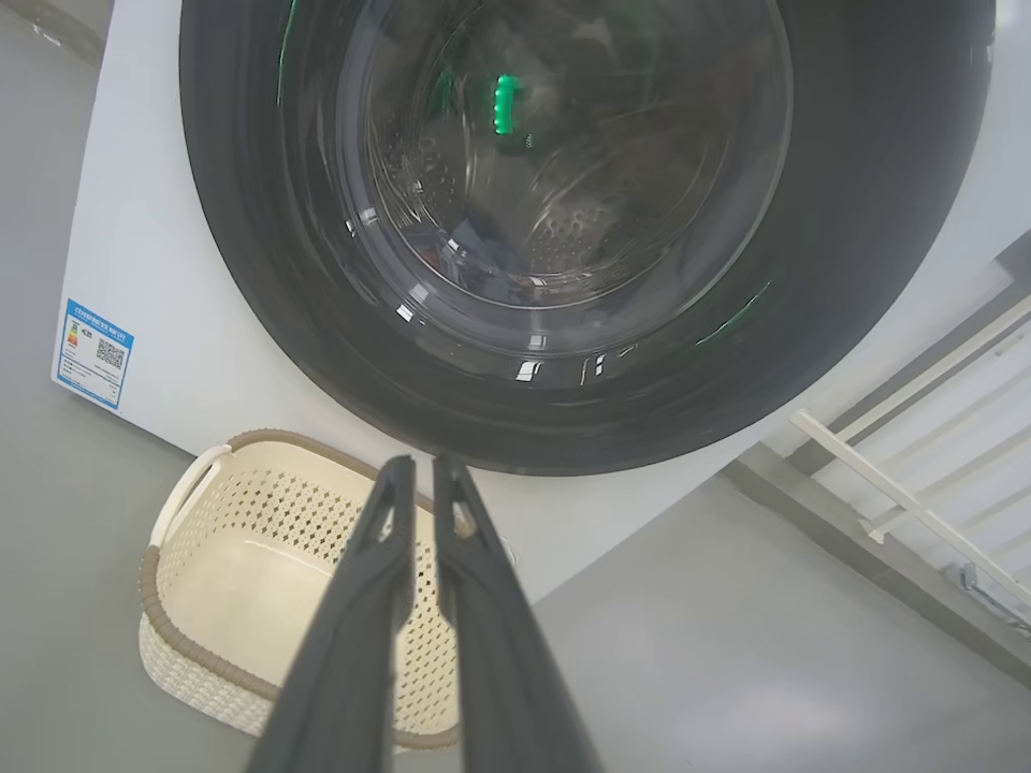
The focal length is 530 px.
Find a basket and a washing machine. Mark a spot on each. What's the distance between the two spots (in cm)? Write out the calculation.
Basket: pixel (270, 495), depth ≈ 56.4 cm
Washing machine: pixel (508, 234), depth ≈ 44.1 cm
Gap in the image plane ≈ 33.9 cm
Depth gap = 56.4 - 44.1 = 12.3 cm
Total distance = sqrt(gap in the image plane^2 + depth gap^2) = sqrt(33.9^2 + 12.3^2) = 36.1 cm
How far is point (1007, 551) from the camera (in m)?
1.266
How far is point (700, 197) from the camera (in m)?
0.382
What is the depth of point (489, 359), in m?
0.459
